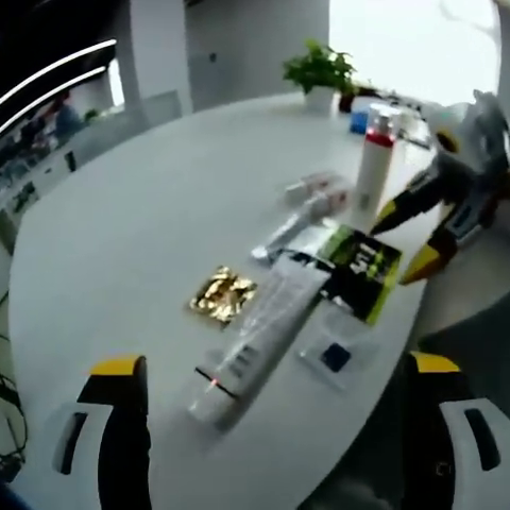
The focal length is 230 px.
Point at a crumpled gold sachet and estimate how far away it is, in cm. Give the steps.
Position in the image: (222, 294)
Opposite edges: (207, 315), (239, 276)
Span in the image = sqrt((239 - 207)^2 + (315 - 276)^2) = 50 px
True span: about 5.5 cm
Distance from the camera = focal length * true span / span in the image = 230 * 5.5 / 50 = 25.3 cm
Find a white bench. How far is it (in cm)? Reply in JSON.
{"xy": [151, 213], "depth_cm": 34.8}
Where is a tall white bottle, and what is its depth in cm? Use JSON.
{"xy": [372, 159], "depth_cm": 24.3}
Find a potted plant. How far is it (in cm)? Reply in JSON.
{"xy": [319, 74], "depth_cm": 70.4}
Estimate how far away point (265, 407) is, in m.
0.160
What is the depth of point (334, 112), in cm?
86.2
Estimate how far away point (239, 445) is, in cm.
13.7
